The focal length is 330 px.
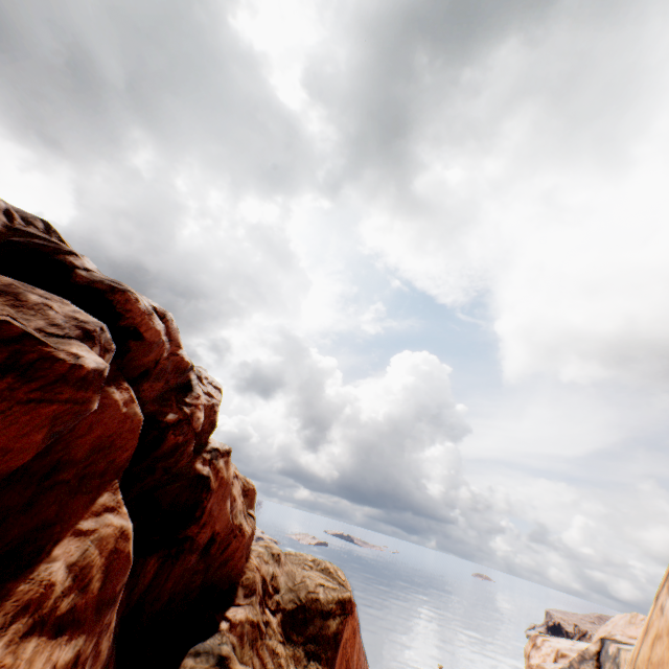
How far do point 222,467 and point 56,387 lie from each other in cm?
1058

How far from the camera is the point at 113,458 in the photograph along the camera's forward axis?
8828mm

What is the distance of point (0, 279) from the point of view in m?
6.19

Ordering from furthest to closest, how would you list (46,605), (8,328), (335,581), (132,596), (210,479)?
(335,581)
(210,479)
(132,596)
(46,605)
(8,328)

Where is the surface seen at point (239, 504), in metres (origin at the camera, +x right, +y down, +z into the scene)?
(-5.13, 9.20, 18.12)

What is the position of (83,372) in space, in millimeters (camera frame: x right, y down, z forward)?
(-4465, 678, 5941)

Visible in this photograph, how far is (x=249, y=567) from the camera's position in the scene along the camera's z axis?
16938 mm

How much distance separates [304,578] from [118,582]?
1543 centimetres

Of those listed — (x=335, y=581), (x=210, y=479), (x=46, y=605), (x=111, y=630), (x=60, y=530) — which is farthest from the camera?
(x=335, y=581)

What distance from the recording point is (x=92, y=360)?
6301mm

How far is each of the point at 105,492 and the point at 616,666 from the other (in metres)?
30.2

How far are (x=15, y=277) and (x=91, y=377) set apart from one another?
4164 mm

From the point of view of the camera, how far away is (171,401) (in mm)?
12633

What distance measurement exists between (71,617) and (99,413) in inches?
152

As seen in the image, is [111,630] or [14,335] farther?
[111,630]

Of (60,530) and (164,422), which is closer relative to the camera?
(60,530)

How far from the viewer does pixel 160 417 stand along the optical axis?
11.7m

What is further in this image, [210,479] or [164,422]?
[210,479]

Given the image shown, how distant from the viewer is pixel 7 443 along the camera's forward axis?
16.8ft

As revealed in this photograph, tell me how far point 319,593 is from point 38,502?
1720 cm

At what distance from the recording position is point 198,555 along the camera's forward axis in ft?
45.4

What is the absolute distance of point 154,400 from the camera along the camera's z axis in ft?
39.1

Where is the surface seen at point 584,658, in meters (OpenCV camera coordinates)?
(17.19, 22.22, 22.97)
